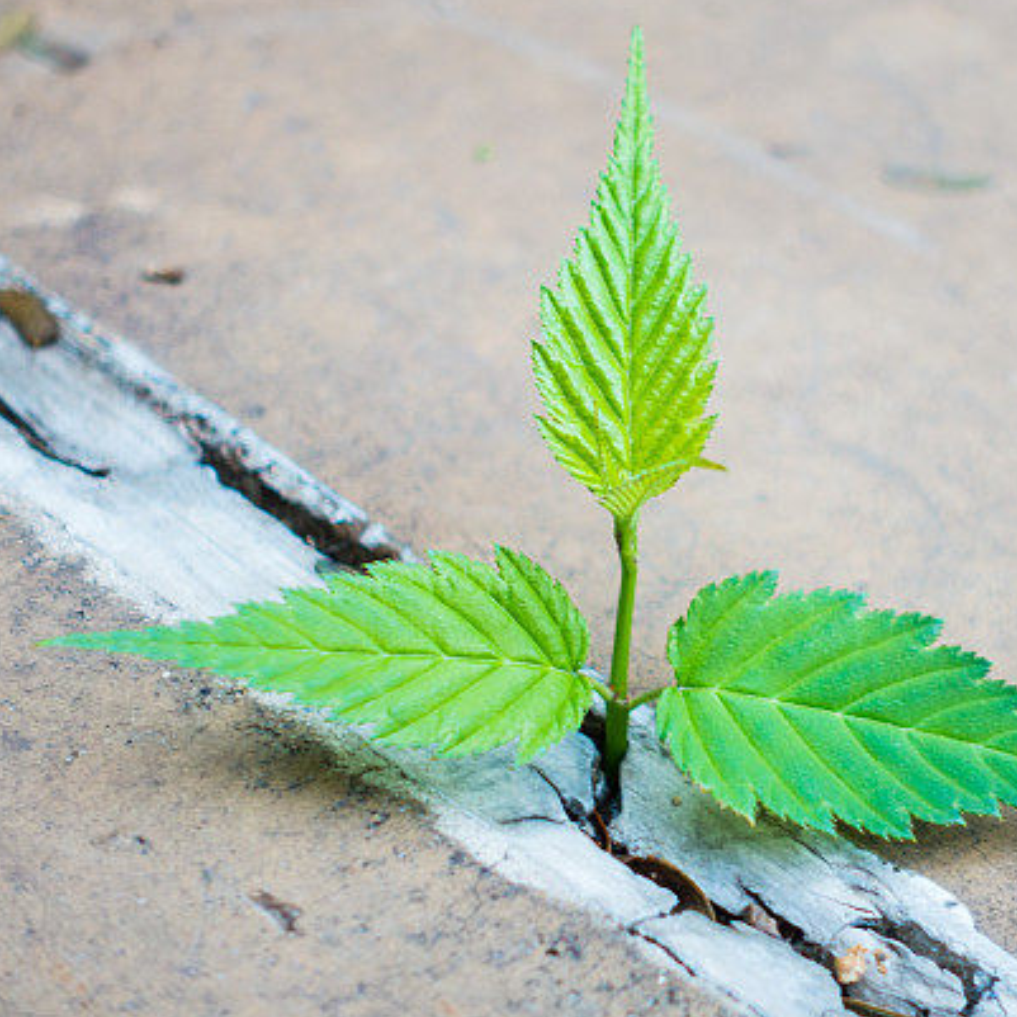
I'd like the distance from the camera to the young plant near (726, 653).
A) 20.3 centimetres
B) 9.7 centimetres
A)
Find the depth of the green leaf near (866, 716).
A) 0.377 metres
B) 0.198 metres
B)
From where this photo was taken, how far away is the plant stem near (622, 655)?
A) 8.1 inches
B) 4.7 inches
A)
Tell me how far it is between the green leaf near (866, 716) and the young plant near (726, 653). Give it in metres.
0.015 metres
